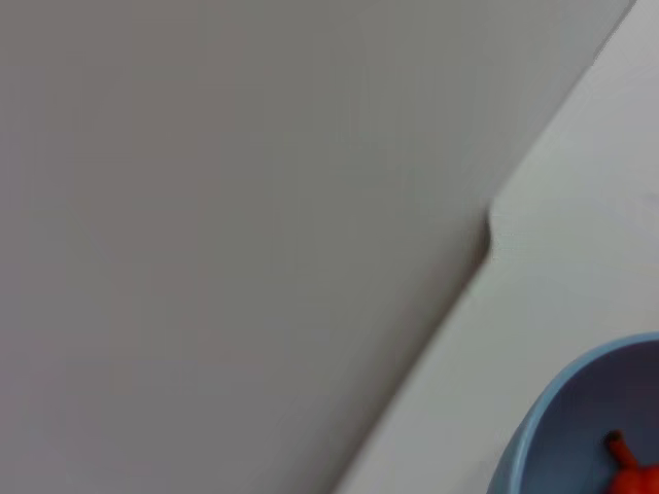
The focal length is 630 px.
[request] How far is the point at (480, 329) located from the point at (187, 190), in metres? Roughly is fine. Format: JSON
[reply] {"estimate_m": 0.22}
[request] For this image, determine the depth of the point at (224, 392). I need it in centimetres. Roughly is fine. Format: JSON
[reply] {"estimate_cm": 31}
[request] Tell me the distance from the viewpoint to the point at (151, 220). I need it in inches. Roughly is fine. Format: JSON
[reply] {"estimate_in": 10}
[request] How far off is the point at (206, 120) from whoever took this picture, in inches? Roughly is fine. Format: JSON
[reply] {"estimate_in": 10}
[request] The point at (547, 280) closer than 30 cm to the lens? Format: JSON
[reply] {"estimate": false}
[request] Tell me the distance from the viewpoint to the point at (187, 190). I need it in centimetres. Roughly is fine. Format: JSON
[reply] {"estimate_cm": 26}
